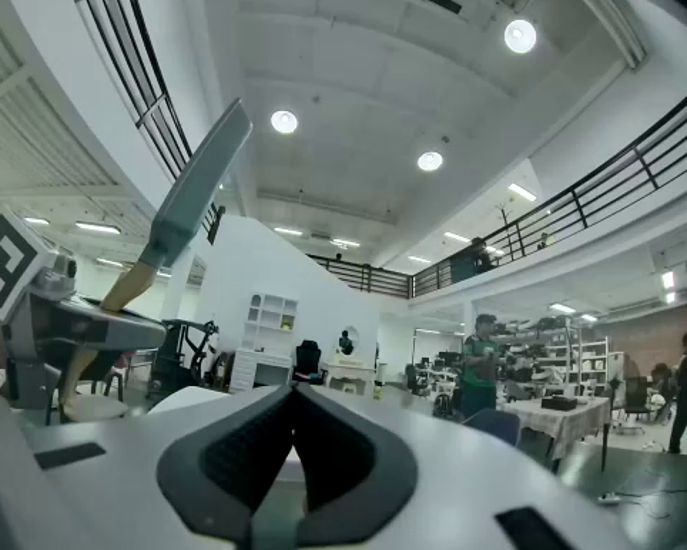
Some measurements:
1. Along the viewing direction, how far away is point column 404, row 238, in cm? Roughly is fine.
About 756 cm
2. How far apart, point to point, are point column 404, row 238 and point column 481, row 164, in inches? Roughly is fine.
About 139 in
